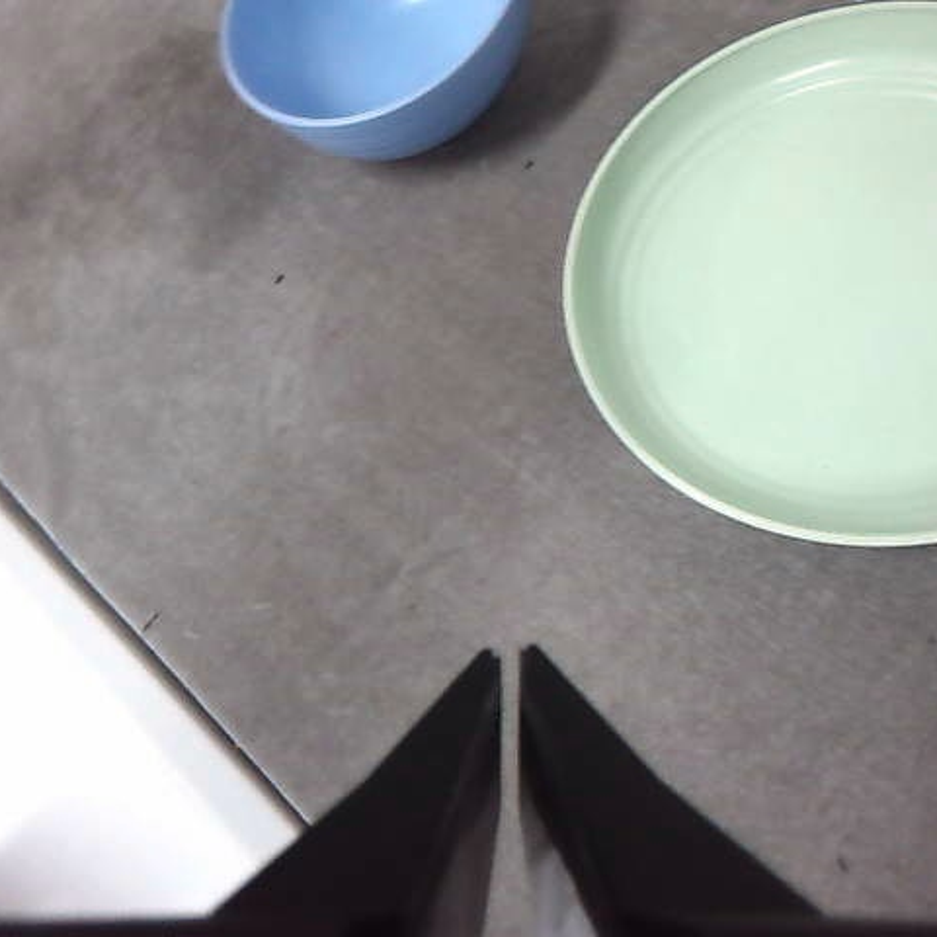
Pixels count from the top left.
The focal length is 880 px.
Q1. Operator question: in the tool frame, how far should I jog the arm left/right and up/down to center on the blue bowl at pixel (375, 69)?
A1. left: 61 mm, up: 96 mm

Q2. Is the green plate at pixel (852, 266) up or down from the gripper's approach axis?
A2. up

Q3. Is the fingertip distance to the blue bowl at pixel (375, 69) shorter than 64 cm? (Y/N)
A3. Y

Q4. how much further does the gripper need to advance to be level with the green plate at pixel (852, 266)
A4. 215 mm

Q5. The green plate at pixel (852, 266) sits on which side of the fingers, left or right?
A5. right

